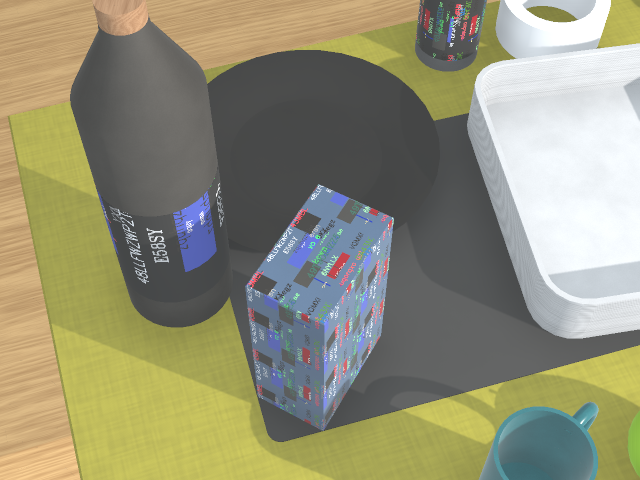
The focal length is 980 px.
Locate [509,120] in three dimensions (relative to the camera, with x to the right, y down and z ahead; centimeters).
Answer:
(17.8, -11.2, 91.8)

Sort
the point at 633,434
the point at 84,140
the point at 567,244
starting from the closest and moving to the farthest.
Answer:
the point at 84,140
the point at 633,434
the point at 567,244

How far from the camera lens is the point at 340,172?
2.893ft

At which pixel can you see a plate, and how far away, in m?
(317,139), 0.904 m

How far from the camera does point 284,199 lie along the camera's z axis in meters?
0.864

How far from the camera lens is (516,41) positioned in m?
0.955

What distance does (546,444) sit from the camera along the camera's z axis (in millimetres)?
692

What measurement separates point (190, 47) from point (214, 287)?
1.577m

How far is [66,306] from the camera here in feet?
2.652

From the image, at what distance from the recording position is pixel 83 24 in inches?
90.62

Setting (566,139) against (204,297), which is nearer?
(204,297)

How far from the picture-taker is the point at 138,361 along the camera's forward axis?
2.559 feet

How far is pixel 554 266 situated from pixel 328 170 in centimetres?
21.6

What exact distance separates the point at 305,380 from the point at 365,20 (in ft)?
5.709

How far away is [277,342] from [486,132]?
11.97 inches

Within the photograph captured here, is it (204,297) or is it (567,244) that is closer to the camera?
(204,297)

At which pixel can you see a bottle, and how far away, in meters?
(154, 165), 0.624 meters

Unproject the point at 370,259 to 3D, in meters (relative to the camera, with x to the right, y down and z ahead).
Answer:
(0.033, 0.013, 0.646)

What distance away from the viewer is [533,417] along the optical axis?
66.2 centimetres
